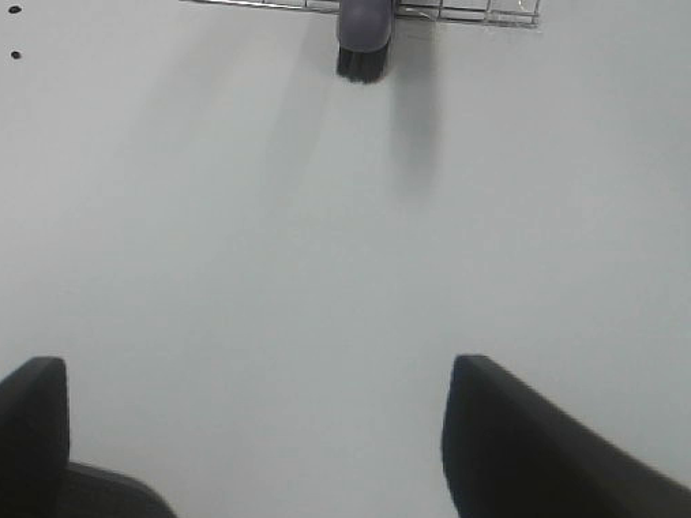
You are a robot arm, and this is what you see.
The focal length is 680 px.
> how much up/down does the arm need to go, in the gripper's own frame, to face the brush at 371,6 straight on
In metres, please. Roughly is fine. Use signs: + is up.
0.05
> Should the jaws be shifted right to match up with the brush at 371,6?
Yes.
> how far in front of the tool tip is the brush at 371,6, along the approach
In metres, please. Roughly is fine.
0.26
